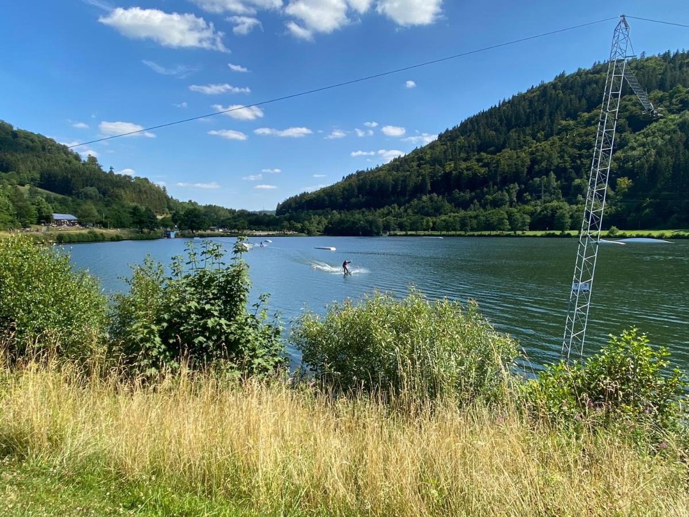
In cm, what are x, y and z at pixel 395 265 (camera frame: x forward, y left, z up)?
(6366, -864, -121)

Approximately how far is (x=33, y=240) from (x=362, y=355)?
11045 mm

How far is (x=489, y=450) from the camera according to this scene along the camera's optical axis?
436cm

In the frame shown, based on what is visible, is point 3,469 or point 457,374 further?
point 457,374

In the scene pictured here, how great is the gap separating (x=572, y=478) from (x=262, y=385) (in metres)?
5.22

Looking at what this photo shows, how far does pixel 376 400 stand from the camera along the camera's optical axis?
31.2ft

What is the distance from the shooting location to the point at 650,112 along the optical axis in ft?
57.2

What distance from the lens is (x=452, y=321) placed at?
1148cm

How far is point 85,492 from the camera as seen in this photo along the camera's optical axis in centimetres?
374

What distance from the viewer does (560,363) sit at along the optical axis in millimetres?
8609

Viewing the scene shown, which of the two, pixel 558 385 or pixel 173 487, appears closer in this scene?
pixel 173 487

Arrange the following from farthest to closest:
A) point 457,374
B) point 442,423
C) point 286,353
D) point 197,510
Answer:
point 286,353 → point 457,374 → point 442,423 → point 197,510

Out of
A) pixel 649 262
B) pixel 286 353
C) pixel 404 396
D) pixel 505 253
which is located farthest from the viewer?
pixel 505 253

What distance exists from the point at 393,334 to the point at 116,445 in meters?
7.67

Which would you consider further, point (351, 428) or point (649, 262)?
point (649, 262)

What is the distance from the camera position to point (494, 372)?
9336 millimetres

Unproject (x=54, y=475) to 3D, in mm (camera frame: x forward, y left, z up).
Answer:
(4000, 3059, -2289)

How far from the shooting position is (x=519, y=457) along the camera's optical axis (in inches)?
166

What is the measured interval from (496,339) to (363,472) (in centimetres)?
820

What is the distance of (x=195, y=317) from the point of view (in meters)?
8.80

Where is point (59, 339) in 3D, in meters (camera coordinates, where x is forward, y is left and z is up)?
(9.69, 7.29, -2.06)

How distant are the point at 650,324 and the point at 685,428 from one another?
25761mm

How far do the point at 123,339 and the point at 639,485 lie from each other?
9831 millimetres
